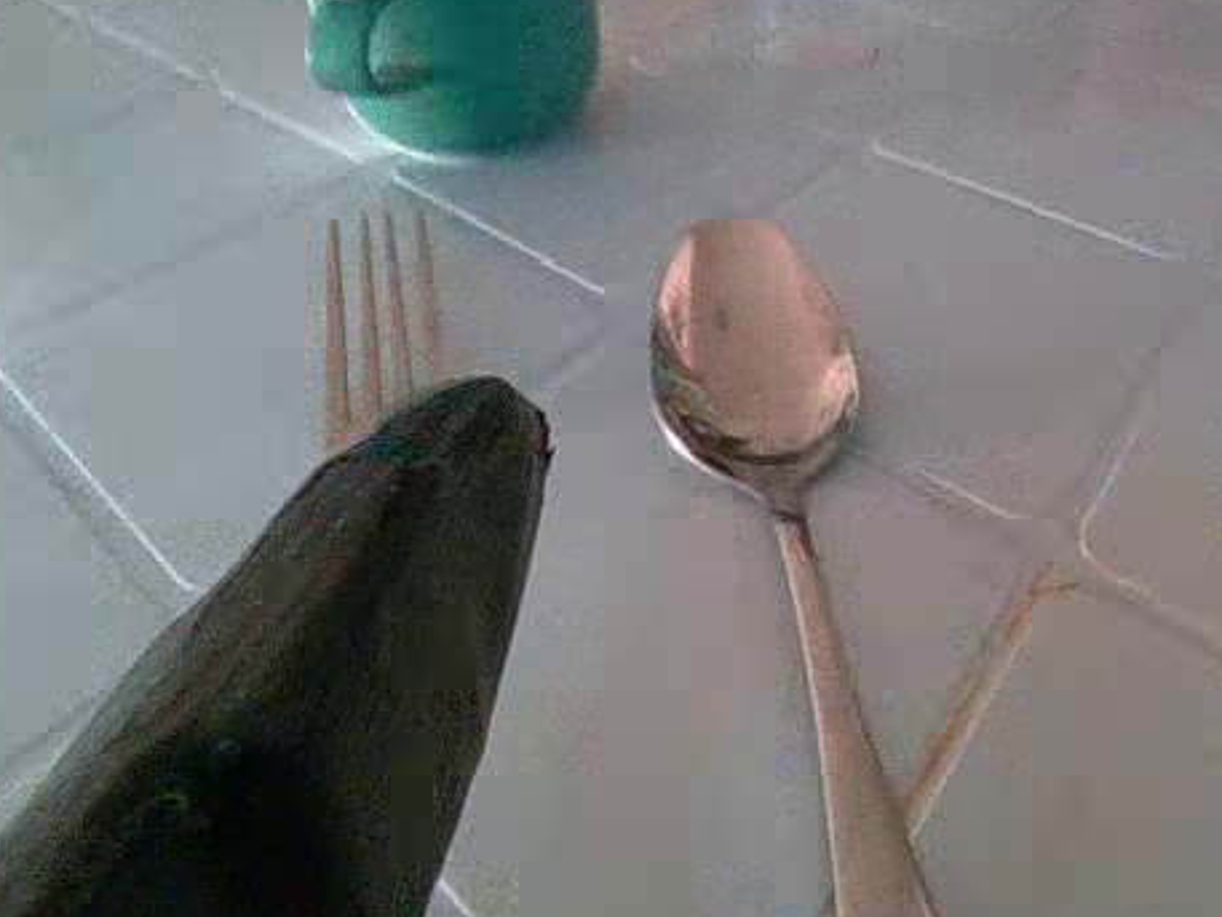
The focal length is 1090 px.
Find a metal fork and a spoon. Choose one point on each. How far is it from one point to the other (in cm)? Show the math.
Metal fork: at (351, 410), depth ~ 21.2 cm
Spoon: at (755, 375), depth ~ 20.5 cm
Difference across the image ~ 7.9 cm
Depth difference = 21.2 - 20.5 = 0.7 cm
Distance = sqrt(difference across the image**2 + depth difference**2) = sqrt(7.9**2 + 0.7**2) = 7.9 cm
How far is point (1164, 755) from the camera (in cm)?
15.1
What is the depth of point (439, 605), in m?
0.076
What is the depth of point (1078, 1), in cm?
42.3
